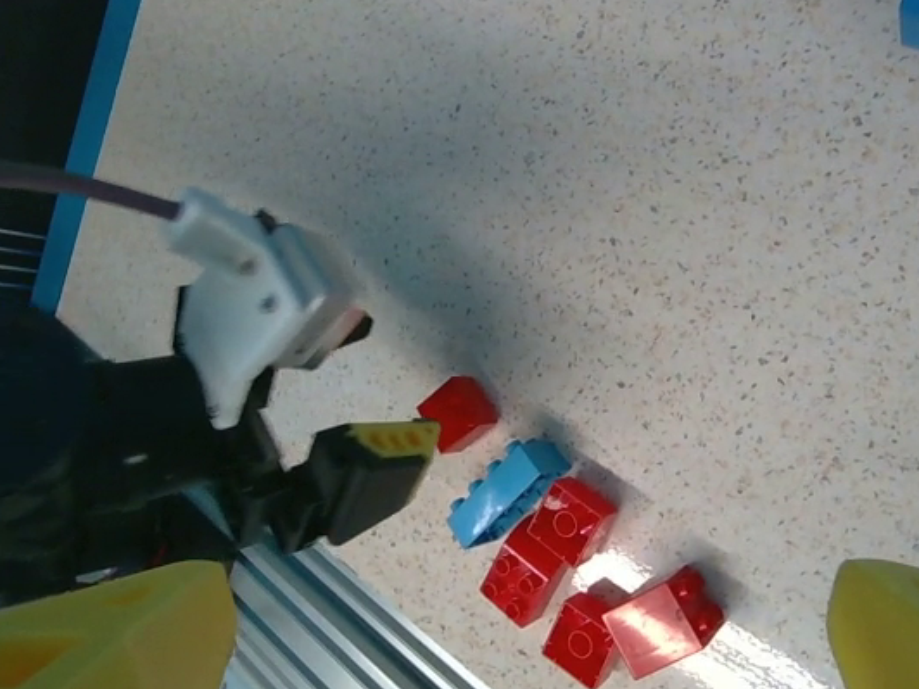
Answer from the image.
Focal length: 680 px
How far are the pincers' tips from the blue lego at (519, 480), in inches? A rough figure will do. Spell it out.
Ten inches.
